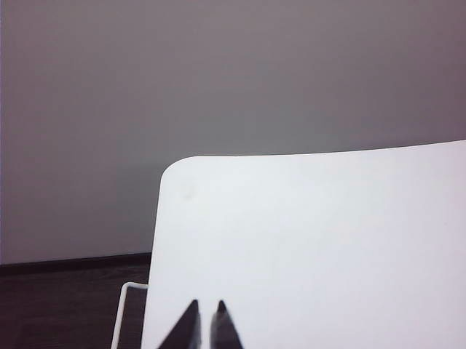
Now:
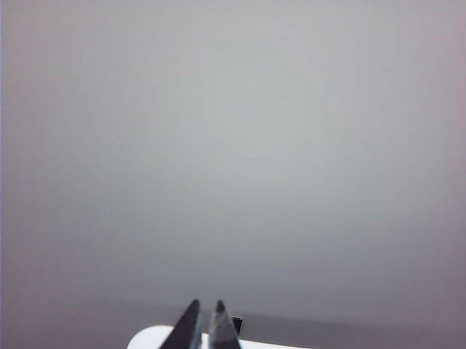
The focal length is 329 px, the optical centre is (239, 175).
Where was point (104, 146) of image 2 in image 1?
out of view
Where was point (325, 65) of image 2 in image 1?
out of view
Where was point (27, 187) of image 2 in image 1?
[18, 60]
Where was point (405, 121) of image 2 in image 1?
out of view
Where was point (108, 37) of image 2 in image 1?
out of view
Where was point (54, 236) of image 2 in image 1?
[68, 110]
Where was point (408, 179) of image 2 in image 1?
out of view
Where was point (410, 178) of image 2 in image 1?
out of view
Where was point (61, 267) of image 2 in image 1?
[87, 141]
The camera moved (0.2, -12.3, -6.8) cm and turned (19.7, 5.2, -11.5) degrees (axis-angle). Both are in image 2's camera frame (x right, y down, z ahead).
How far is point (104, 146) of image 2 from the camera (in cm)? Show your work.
In image 1: out of view, so can't triangulate
Depth ≈ 74.7 cm
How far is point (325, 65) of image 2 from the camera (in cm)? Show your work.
In image 1: out of view, so can't triangulate
Depth ≈ 69.1 cm
